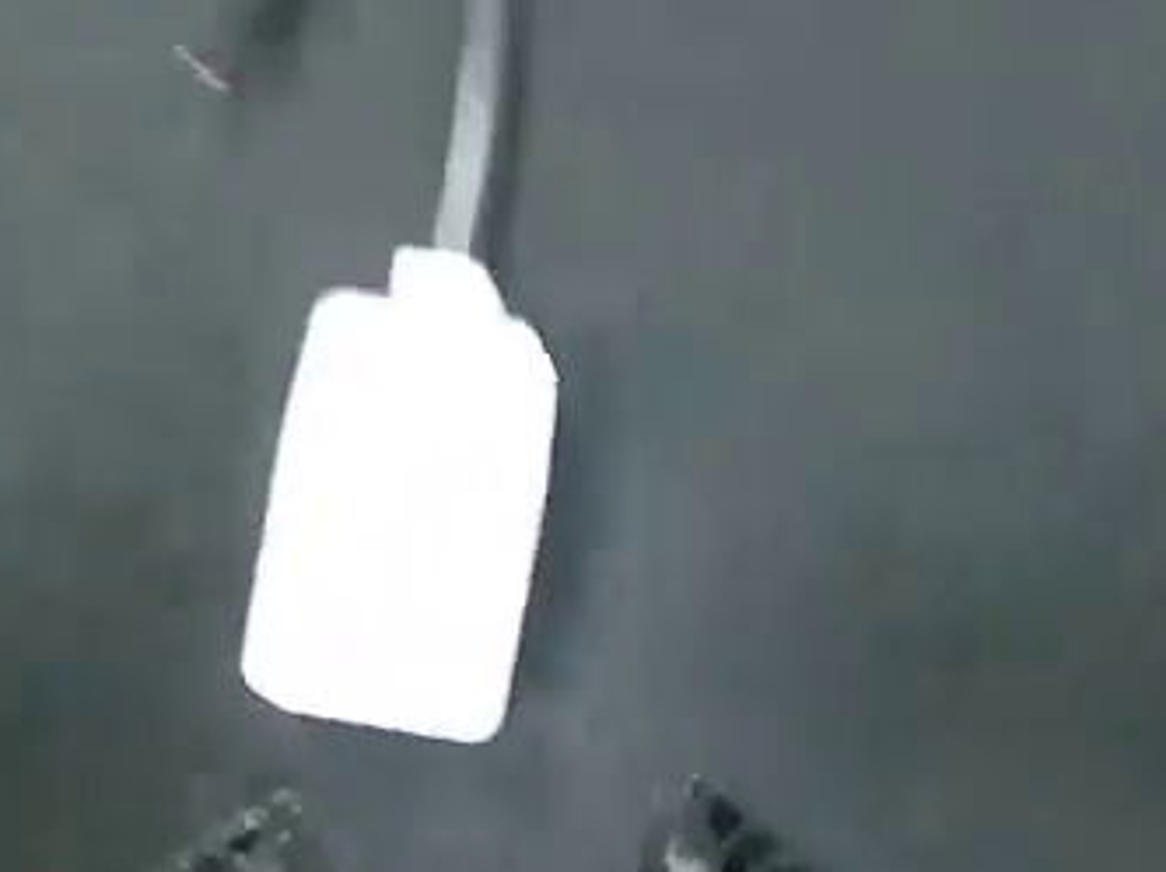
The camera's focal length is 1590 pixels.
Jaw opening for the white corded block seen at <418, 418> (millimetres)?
32 millimetres or so.

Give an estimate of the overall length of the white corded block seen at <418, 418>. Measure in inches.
I make the white corded block seen at <418, 418> about 2.3 inches.

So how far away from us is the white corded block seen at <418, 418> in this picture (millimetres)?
188 millimetres from the camera.

